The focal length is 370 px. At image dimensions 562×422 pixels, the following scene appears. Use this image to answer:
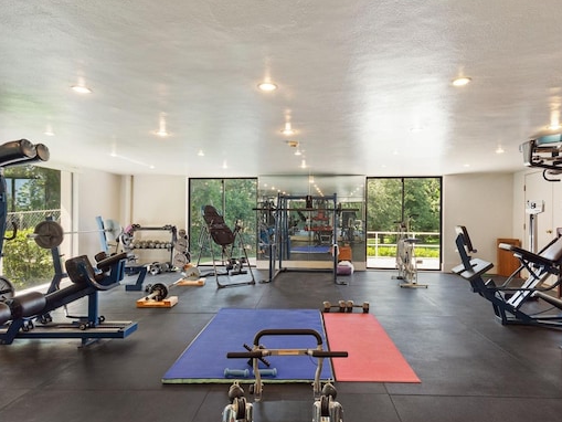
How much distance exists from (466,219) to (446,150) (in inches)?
152

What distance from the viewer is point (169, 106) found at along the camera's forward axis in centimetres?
345

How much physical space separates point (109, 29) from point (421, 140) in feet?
13.8

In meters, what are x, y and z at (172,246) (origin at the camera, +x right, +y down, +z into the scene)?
(-2.58, 0.85, 8.67)

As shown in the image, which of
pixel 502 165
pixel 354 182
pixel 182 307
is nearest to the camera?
pixel 182 307

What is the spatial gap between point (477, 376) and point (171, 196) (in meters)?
8.41

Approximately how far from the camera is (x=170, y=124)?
416 cm

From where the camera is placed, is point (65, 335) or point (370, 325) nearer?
point (65, 335)

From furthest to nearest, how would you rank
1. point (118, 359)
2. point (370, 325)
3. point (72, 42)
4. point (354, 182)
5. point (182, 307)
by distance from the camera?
point (354, 182) → point (182, 307) → point (370, 325) → point (118, 359) → point (72, 42)

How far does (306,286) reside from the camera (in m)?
7.01

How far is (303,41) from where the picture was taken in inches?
83.8

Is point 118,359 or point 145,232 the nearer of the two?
point 118,359

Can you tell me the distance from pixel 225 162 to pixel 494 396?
19.1 ft

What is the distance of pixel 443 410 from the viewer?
8.40 feet

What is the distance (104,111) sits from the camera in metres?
3.60

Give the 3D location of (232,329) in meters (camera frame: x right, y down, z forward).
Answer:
(-0.56, 1.35, 4.18)

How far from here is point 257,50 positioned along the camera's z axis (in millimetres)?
2240

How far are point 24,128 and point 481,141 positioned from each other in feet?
19.4

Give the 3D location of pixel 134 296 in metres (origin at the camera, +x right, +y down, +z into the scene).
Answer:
(-2.49, 1.45, 6.17)

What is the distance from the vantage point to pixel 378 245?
32.5 ft

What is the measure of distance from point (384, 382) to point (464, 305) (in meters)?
3.33

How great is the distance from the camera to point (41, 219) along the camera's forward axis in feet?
22.5

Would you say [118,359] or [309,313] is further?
[309,313]
